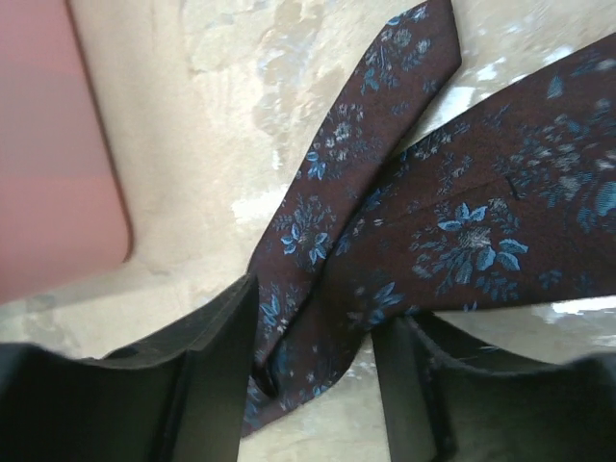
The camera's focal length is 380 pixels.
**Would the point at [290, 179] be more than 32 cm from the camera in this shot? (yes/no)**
no

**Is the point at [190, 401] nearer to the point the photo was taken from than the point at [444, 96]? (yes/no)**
yes

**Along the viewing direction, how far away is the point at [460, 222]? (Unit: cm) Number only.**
11.5

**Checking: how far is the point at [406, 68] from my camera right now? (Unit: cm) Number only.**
12.6

